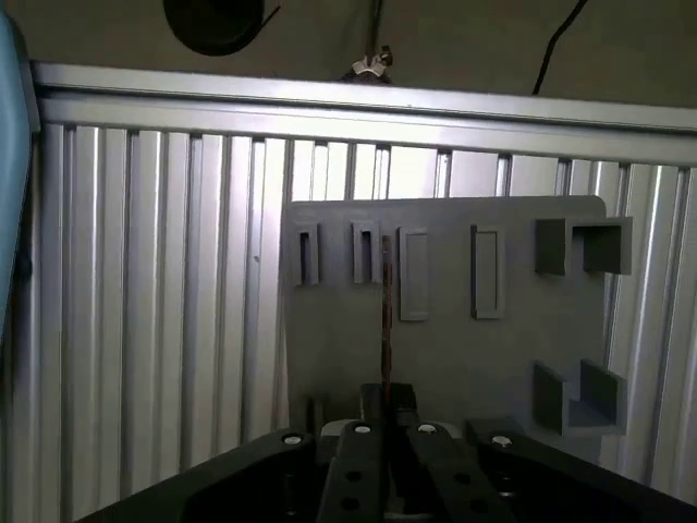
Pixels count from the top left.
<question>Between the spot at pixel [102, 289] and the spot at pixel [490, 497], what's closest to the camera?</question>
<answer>the spot at pixel [490, 497]</answer>
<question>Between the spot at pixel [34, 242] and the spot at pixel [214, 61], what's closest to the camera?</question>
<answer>the spot at pixel [34, 242]</answer>
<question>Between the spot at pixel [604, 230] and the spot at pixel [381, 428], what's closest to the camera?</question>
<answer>the spot at pixel [381, 428]</answer>
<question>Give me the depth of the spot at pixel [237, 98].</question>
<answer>269mm</answer>
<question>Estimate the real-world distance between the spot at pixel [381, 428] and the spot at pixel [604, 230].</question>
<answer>203mm</answer>
